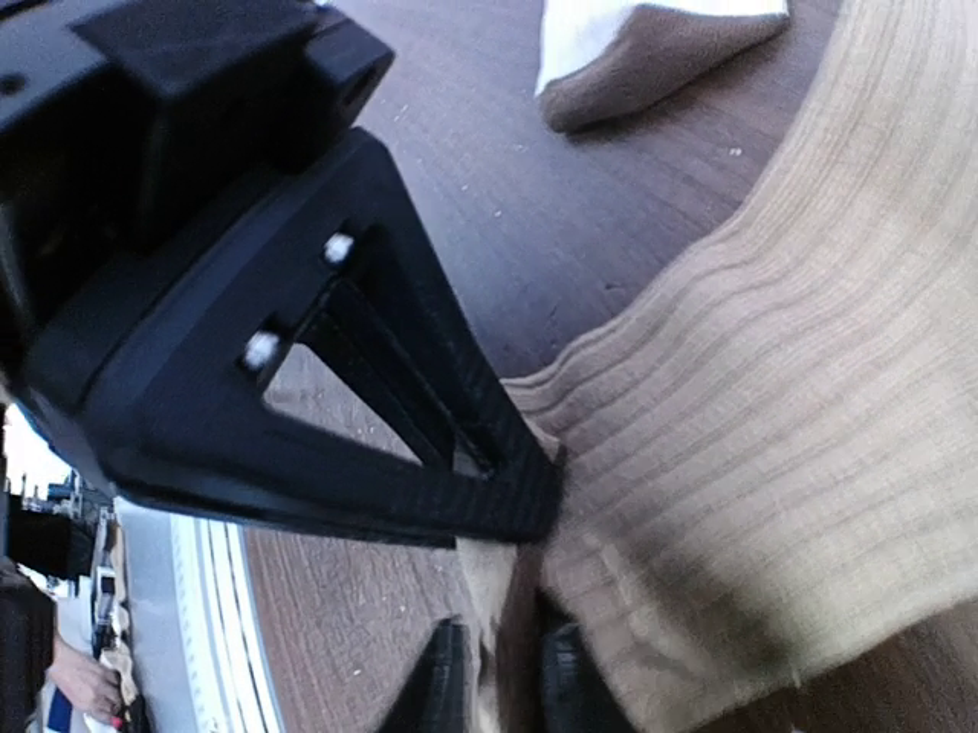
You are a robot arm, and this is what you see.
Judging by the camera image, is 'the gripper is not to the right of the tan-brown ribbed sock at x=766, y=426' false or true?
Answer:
True.
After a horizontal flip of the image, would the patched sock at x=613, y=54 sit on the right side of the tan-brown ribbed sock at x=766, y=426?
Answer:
Yes.
